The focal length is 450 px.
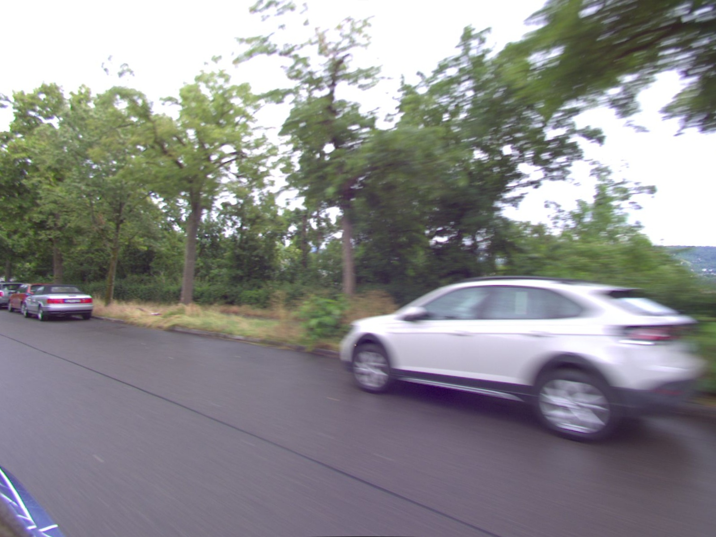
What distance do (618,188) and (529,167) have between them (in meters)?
5.50

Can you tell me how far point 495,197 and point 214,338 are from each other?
892 cm

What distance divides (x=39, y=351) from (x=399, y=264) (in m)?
9.91

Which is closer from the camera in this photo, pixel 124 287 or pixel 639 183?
pixel 639 183

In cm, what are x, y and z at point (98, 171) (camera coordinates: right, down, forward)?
(-1206, -439, 2101)

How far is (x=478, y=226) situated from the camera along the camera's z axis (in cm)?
1179

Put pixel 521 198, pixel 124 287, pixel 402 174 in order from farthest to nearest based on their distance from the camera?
pixel 124 287, pixel 521 198, pixel 402 174

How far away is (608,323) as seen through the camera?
4014 millimetres

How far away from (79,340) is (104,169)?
27.7 feet

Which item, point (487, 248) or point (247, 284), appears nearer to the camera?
point (487, 248)

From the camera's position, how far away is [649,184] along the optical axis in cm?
1776

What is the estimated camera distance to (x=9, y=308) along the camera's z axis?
2232cm

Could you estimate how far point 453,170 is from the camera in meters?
9.12

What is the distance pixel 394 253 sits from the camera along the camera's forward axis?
14439mm

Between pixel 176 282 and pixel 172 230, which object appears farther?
pixel 172 230

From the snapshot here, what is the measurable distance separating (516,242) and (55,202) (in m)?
20.9

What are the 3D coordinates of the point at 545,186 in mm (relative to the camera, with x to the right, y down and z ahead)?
(5005, -2114, 11805)

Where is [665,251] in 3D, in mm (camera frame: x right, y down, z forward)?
(8937, -478, 12803)

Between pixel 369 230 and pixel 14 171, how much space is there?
22964mm

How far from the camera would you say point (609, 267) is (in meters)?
12.4

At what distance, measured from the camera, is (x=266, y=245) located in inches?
930

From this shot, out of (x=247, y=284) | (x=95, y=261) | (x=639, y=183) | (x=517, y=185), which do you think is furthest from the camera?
(x=95, y=261)

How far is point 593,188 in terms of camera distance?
14.6m
